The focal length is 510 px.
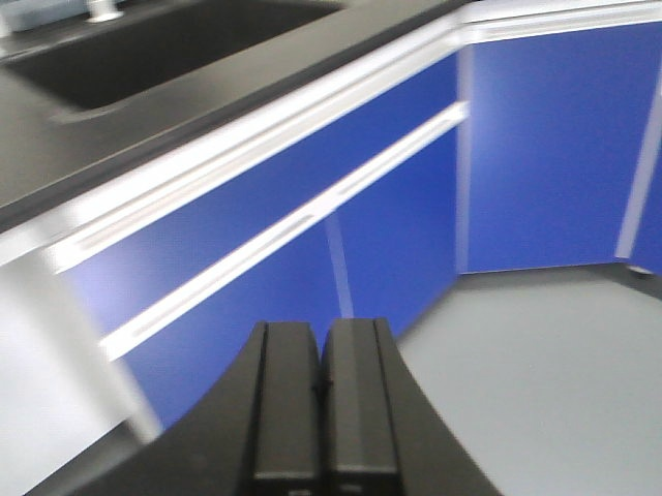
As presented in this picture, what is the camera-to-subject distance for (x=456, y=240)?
50.92 inches

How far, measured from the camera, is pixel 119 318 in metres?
0.63

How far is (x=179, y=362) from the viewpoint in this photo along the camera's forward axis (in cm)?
72.4

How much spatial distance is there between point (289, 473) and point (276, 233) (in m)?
0.70

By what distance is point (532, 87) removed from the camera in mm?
1025

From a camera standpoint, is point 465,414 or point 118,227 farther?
point 465,414

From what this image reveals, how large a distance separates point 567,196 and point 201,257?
35.53 inches

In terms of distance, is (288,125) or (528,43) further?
(528,43)

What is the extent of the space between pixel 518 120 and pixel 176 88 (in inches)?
28.45

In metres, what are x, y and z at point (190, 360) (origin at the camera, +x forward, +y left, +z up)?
(0.736, 0.186, -0.193)

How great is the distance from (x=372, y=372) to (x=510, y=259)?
133.9cm

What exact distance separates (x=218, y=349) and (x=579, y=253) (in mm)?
989

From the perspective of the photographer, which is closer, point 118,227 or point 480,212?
point 118,227

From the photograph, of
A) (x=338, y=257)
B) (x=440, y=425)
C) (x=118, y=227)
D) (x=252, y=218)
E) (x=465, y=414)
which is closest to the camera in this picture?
(x=440, y=425)

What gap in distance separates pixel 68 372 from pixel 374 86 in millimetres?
768

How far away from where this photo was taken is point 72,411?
1.05 meters

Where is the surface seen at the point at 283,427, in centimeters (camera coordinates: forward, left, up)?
(8.5, 0.6, -3.3)

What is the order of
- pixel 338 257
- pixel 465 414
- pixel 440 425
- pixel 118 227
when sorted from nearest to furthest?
1. pixel 440 425
2. pixel 118 227
3. pixel 338 257
4. pixel 465 414

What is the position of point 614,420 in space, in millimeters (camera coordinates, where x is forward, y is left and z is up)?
(1072, -615, -406)

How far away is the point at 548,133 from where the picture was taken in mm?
1067

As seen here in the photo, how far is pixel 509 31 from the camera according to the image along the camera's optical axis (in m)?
0.95

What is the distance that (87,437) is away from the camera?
111.4 centimetres

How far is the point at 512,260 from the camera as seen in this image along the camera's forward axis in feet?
4.41
